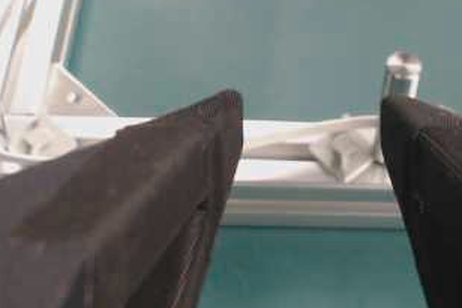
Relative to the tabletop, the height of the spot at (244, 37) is 0 in.
